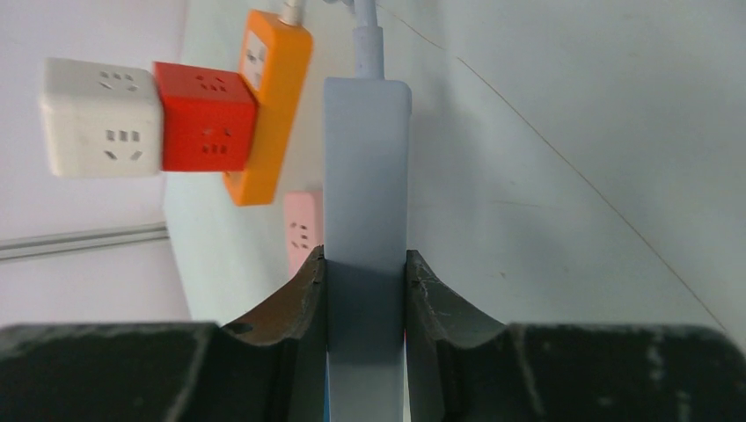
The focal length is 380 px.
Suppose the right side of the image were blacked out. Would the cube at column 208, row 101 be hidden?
no

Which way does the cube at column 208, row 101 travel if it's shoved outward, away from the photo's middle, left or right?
left

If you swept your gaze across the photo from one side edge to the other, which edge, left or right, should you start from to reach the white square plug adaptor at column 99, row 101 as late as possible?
right

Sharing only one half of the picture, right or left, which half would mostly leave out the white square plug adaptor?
right

